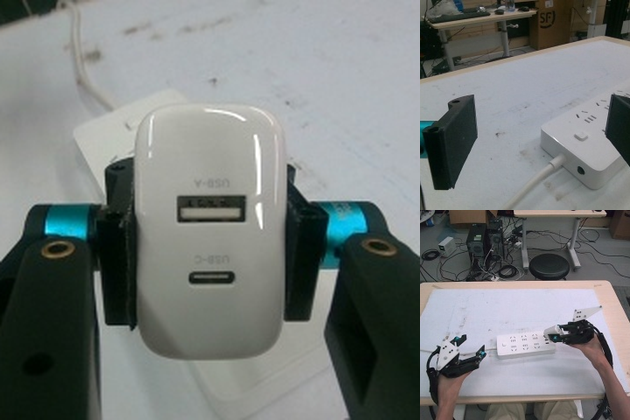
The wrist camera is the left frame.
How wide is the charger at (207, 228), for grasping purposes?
3.4 cm.

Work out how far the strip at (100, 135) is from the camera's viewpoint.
26.8 cm.

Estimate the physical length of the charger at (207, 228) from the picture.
5.9 cm.

